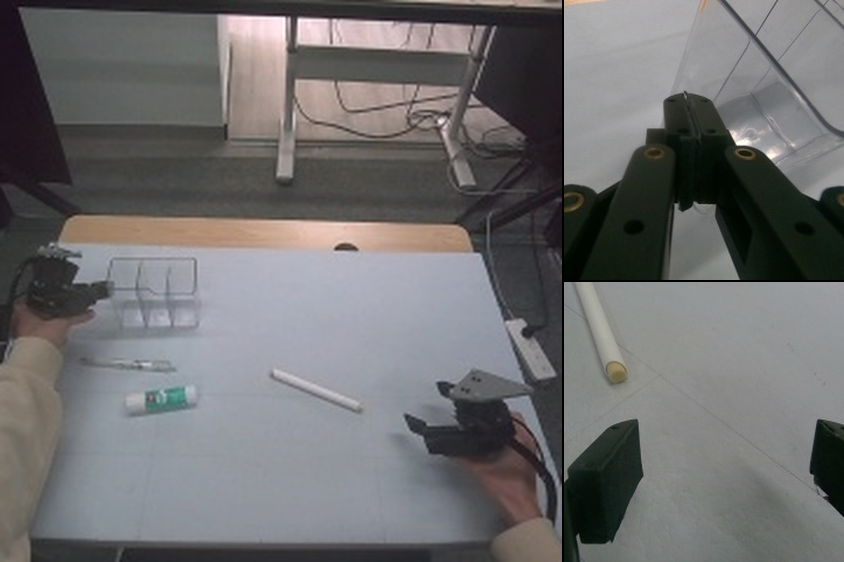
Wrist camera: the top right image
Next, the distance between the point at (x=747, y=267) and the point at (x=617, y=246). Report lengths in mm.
38
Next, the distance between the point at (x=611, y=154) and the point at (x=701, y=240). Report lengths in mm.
71
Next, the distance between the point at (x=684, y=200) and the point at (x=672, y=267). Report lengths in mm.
59
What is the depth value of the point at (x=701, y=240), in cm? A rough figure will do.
14
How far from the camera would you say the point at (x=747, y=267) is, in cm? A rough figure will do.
7
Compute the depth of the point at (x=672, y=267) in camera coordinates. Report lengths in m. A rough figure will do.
0.13
